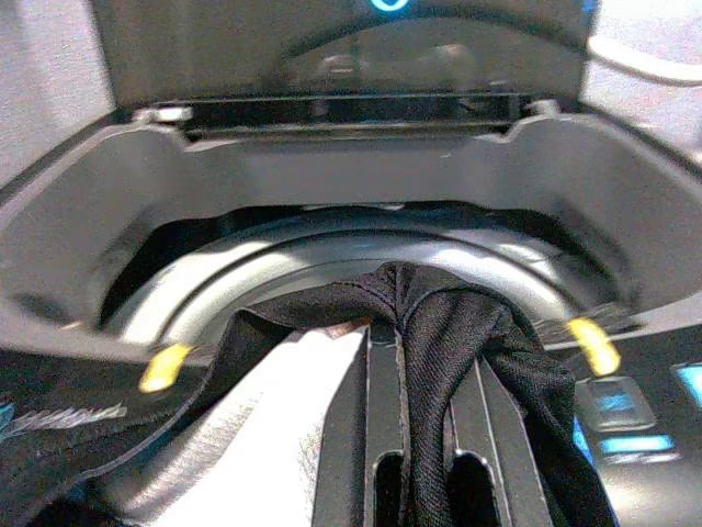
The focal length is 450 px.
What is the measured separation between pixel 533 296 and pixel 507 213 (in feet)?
0.29

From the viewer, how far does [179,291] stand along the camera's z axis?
16.64 inches

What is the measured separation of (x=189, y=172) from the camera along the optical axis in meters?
0.40

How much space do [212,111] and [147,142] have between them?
64mm

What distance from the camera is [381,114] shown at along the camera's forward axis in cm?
41.5

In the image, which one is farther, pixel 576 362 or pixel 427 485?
pixel 576 362

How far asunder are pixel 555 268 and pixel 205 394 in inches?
15.24

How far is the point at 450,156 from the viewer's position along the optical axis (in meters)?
0.42

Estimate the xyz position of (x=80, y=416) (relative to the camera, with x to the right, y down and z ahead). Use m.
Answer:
(-0.081, 0.046, 0.131)

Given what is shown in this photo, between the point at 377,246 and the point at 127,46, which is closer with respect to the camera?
the point at 127,46

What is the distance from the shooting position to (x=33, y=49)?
1.736ft

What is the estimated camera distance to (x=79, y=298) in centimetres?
30.5

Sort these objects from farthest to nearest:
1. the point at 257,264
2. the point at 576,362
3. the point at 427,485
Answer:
the point at 257,264 → the point at 576,362 → the point at 427,485

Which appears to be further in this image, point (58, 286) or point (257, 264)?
point (257, 264)

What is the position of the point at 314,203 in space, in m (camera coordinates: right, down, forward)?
(-0.041, -0.055, 0.445)

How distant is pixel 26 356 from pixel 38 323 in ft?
0.15

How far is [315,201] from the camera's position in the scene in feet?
1.46

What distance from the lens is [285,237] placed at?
0.49 metres

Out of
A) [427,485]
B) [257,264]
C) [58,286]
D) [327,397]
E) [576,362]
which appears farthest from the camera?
[257,264]

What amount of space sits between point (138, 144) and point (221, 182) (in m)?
0.07

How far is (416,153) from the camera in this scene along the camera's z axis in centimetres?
42.1

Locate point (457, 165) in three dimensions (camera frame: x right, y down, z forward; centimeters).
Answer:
(9.6, -8.9, 42.6)

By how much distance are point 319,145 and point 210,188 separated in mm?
109
